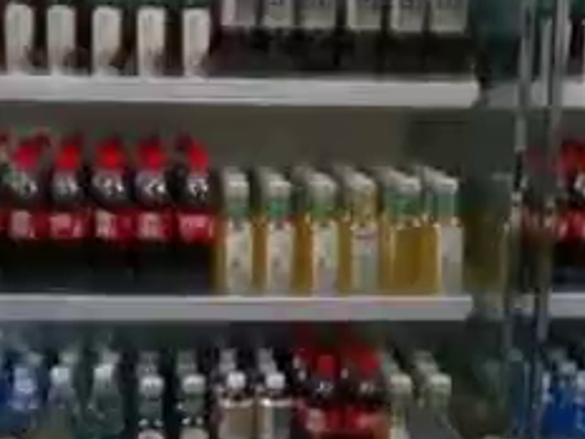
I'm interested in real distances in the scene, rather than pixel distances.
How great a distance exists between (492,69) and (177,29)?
1.713 feet

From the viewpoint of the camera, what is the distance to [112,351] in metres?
1.48

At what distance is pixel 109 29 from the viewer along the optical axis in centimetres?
133.8

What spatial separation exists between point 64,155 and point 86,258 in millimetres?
182

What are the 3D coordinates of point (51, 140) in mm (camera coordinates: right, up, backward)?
(-472, 155, -1584)

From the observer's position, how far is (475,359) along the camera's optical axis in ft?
4.89

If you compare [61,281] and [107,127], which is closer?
[61,281]

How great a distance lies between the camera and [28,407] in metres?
1.33

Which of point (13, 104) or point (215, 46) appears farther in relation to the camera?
point (13, 104)

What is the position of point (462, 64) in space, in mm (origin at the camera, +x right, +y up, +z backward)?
(287, 267, -1478)

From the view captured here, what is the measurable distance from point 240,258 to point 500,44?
54.4cm

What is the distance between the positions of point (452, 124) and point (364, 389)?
505mm

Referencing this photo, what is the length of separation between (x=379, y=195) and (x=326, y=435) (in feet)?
1.39

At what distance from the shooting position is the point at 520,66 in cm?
133.1

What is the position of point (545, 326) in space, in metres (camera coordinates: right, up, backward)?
(0.388, -0.167, -1.351)

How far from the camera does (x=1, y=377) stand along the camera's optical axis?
1.41m

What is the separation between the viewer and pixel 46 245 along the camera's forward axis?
1355mm

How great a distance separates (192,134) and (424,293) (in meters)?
0.56

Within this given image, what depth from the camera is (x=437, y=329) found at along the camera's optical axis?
1.61m

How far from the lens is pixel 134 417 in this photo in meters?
1.42
